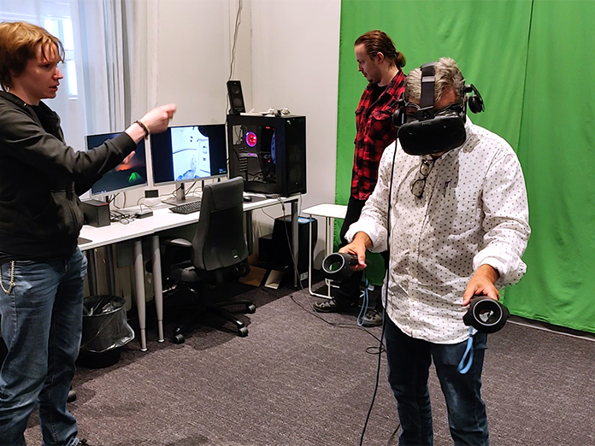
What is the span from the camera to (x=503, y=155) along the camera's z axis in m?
1.39

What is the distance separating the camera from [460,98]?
138 cm

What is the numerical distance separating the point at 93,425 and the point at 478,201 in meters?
1.86

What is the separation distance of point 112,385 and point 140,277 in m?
0.59

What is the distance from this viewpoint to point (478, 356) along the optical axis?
4.73ft

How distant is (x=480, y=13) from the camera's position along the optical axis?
330cm

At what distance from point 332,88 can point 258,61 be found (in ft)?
2.48

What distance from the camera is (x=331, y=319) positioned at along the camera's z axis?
3.51 metres

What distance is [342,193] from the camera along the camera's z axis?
412 cm

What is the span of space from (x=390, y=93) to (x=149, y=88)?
1637mm

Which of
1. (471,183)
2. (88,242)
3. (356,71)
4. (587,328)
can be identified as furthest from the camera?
(356,71)

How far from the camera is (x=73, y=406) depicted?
2485 mm

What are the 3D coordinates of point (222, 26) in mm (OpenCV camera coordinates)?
(-569, -1492, 4167)

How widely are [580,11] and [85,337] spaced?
315cm

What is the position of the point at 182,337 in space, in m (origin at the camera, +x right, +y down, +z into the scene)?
(-0.66, 0.66, 3.16)

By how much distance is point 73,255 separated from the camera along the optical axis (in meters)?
1.84

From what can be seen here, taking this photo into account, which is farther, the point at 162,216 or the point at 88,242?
the point at 162,216

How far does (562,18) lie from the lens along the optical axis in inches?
119

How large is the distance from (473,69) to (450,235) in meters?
2.27

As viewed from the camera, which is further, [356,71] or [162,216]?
[356,71]

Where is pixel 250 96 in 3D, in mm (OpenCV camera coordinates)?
(-394, -1048, 4553)

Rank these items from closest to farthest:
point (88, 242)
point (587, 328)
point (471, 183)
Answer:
1. point (471, 183)
2. point (88, 242)
3. point (587, 328)
